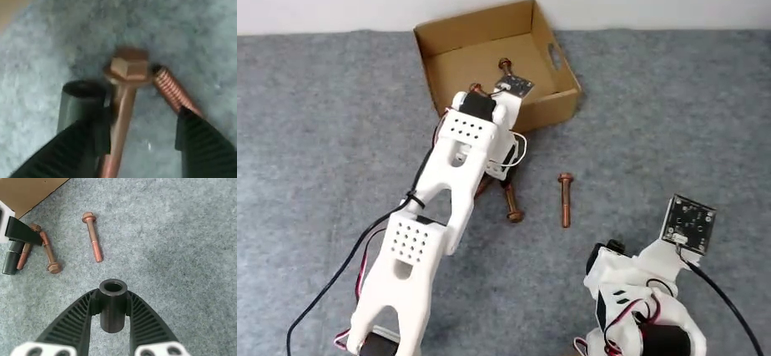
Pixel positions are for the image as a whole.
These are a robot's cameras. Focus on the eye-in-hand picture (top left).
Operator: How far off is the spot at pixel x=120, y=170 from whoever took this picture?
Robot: Approximately 5.9 in.
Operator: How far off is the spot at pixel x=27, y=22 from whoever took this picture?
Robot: Approximately 4.7 in.
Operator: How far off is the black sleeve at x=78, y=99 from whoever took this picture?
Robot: Approximately 4.5 in.
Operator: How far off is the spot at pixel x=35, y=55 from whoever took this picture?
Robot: Approximately 5.0 in.
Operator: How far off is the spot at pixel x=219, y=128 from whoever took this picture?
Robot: Approximately 5.5 in.
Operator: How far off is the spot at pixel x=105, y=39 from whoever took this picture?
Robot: Approximately 4.8 in.
